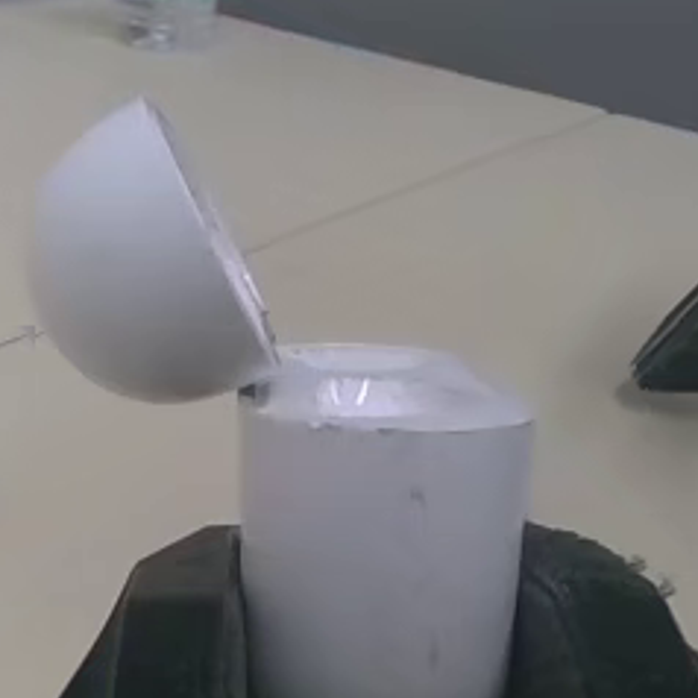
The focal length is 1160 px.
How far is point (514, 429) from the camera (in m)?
0.077
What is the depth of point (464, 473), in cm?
7.5
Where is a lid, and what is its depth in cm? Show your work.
Position in the image: (142, 288)
Edge pixels: (65, 156), (201, 396)
Size in the image = sqrt((201 - 65)**2 + (396 - 156)**2) = 276 px
Real size ~ 1.9 cm
Depth = focal length * real size / size in the image = 1160 * 1.9 / 276 = 8.0 cm
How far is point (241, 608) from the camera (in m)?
0.080
